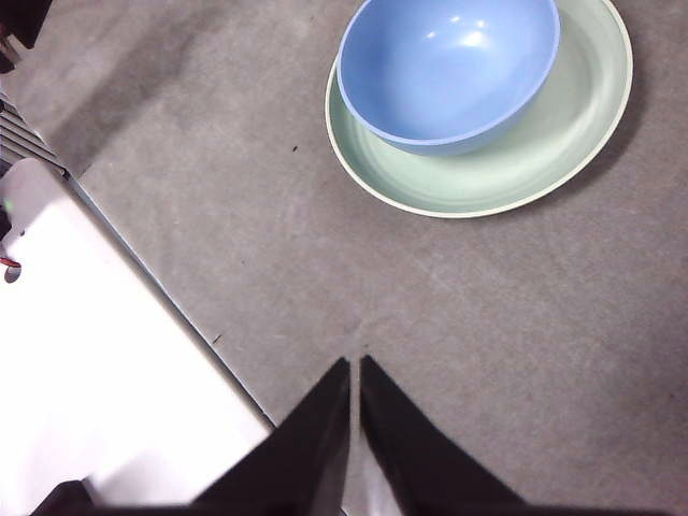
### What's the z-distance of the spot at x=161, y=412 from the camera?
It's about 0.350 m away.

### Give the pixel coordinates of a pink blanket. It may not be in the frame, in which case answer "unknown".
unknown

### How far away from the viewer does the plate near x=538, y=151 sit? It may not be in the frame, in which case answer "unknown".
0.314 m, roughly.

